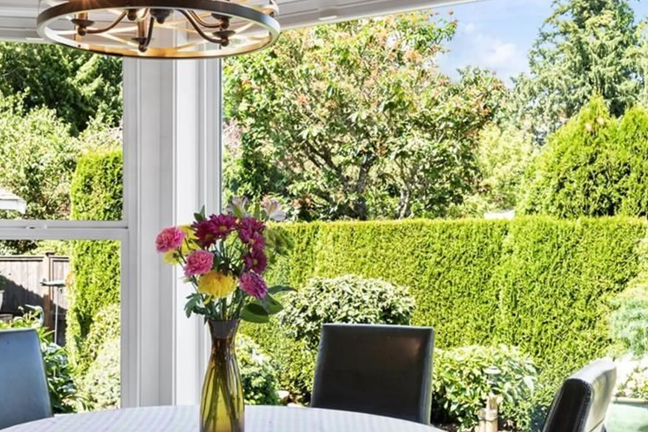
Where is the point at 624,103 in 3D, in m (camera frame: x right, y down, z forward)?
(0.94, -0.35, 2.95)

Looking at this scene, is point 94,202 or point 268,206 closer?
point 268,206

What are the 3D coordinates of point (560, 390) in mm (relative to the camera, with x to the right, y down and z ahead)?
(447, 334, 1770)

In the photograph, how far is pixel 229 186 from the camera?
3.70 m

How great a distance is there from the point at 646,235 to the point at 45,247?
2.22m

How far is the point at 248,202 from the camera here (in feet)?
12.0

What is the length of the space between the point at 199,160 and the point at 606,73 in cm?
159

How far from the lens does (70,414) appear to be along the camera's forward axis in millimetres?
2718

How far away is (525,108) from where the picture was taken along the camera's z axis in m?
3.13

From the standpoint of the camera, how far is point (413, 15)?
3.33 m

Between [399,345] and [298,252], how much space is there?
0.75m

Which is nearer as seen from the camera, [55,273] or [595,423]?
[595,423]

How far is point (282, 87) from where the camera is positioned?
3596 millimetres

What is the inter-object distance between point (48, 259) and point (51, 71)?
0.76 metres

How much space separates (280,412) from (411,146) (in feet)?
3.82

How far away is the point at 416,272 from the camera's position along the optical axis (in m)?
3.30

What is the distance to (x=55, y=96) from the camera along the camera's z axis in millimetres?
3641

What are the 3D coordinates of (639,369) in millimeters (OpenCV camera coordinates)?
(967, 476, 2883)

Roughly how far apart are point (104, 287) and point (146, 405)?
51 cm

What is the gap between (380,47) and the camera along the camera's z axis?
3.40 metres
